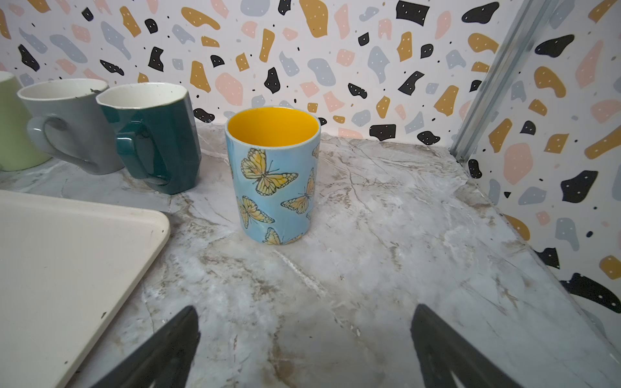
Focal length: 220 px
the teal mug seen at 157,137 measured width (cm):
8.6
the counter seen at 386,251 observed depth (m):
0.242
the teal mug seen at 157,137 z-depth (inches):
9.1
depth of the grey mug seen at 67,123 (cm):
25.3
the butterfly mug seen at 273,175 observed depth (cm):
17.6
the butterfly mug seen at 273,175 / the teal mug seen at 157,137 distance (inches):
5.9
